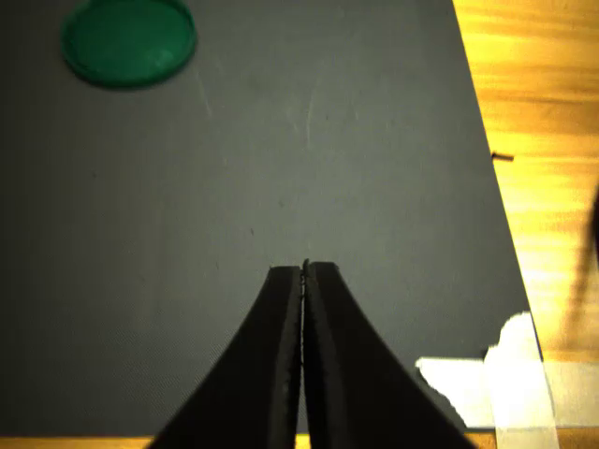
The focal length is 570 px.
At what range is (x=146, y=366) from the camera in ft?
0.772

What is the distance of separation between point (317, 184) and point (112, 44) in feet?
0.439

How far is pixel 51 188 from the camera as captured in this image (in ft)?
0.882

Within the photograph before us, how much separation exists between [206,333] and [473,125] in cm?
17.5

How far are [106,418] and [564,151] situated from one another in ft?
0.837

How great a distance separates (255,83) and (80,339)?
15.6 centimetres

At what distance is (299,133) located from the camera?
29.3 centimetres

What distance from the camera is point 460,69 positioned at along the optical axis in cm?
32.0

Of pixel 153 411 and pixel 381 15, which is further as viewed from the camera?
pixel 381 15

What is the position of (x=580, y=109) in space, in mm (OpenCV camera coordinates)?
(154, -63, 314)

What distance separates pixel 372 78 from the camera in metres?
0.313

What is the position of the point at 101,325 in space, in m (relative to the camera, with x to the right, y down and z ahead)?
(-0.084, 0.043, 0.242)

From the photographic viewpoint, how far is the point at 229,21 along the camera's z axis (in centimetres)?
32.5

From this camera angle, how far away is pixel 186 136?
28.8 centimetres

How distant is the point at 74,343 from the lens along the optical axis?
0.238 meters

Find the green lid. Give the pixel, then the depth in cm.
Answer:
(128,41), 30.5 cm
